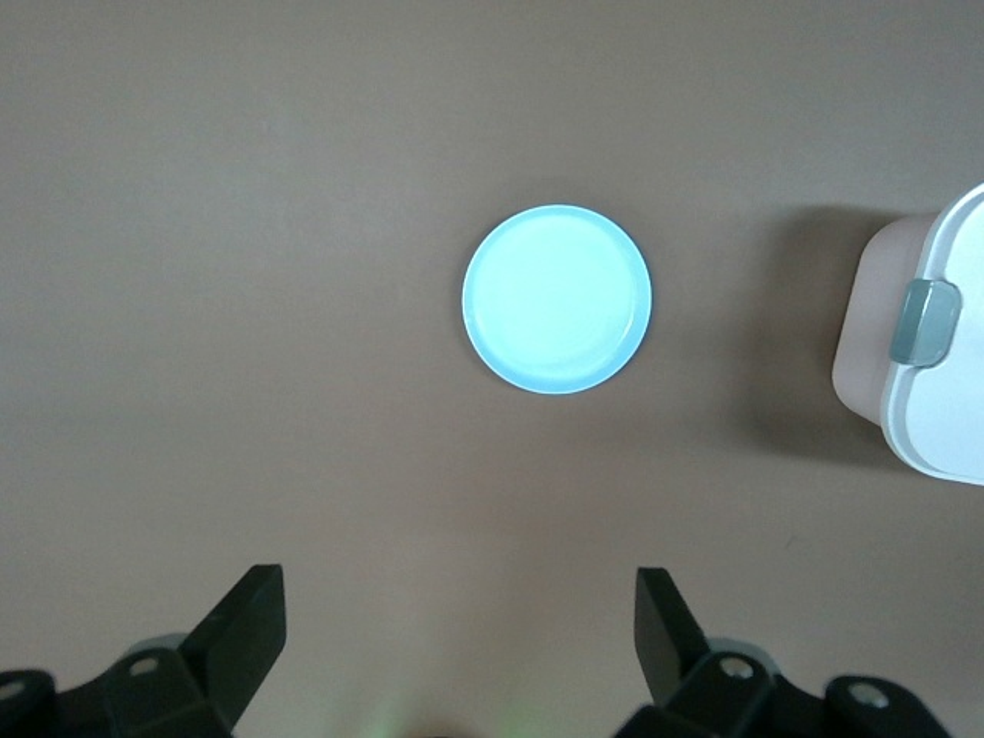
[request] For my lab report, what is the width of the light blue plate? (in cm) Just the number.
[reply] 18.5
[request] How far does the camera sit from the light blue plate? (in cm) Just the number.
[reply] 59.6
